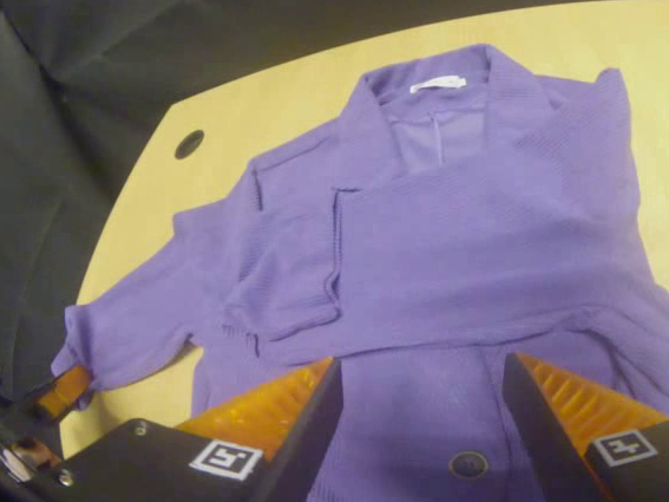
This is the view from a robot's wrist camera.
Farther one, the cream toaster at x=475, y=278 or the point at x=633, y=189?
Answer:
I'd need a view that shows the cream toaster, and this one doesn't.
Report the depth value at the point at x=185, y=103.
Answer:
The picture puts the point at x=185, y=103 at a depth of 64.7 cm.
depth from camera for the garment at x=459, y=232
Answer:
In camera coordinates, the garment at x=459, y=232 has a depth of 25.4 cm.
